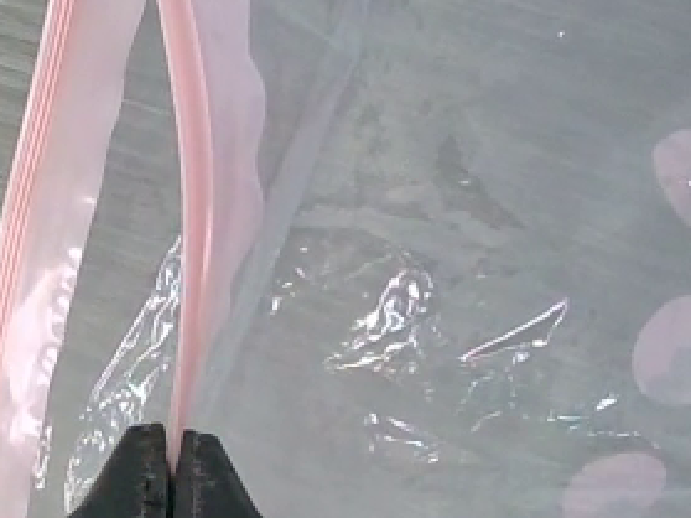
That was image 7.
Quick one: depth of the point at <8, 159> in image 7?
~35.9 cm

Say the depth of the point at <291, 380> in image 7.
~35.7 cm

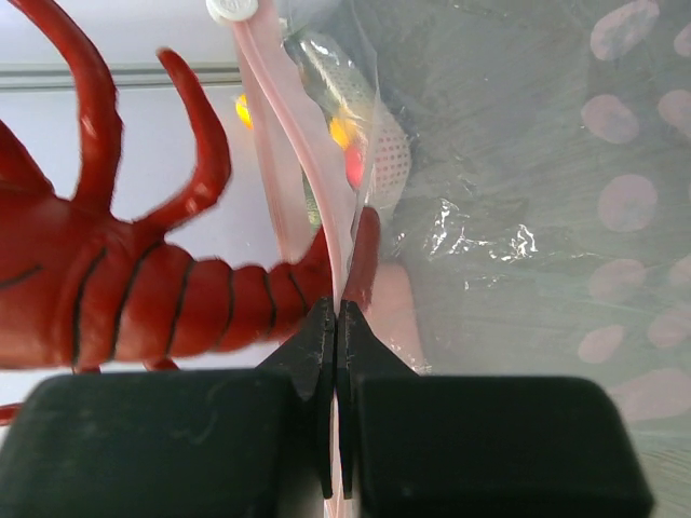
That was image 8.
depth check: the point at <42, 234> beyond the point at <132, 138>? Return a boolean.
false

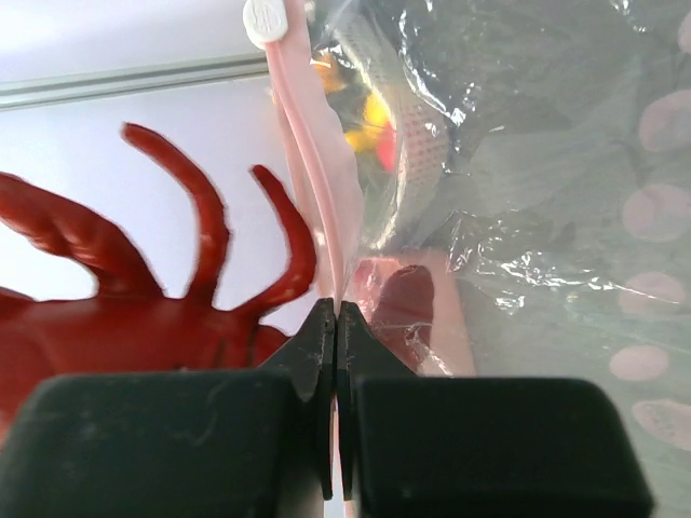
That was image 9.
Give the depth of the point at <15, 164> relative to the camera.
~62.4 cm

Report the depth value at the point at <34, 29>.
~51.7 cm

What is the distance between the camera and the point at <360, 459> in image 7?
~35.5 cm

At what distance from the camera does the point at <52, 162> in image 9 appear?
~64.0 cm

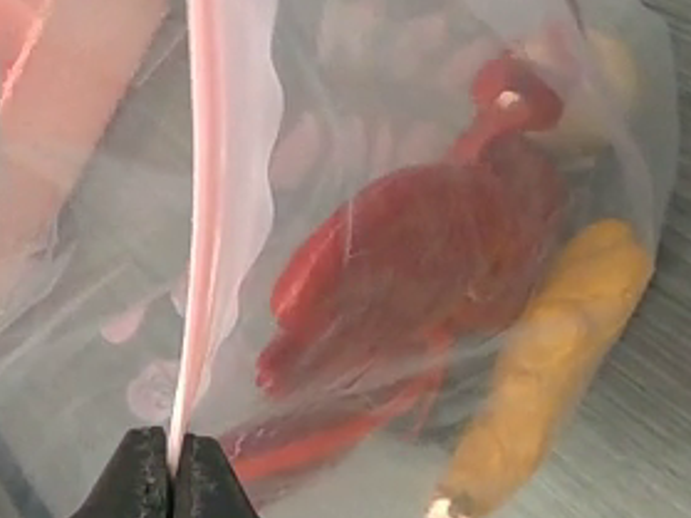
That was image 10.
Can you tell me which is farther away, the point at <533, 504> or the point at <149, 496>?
the point at <533, 504>

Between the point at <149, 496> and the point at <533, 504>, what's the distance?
~31.0 cm

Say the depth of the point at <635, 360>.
~38.0 cm

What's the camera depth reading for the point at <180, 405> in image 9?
~3.3 cm

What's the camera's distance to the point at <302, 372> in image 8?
~8.2 cm

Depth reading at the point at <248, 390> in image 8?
~3.5 cm

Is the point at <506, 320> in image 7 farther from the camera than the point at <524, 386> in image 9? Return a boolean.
true

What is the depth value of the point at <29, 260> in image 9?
~62.5 cm

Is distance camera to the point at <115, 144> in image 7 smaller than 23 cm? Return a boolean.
false

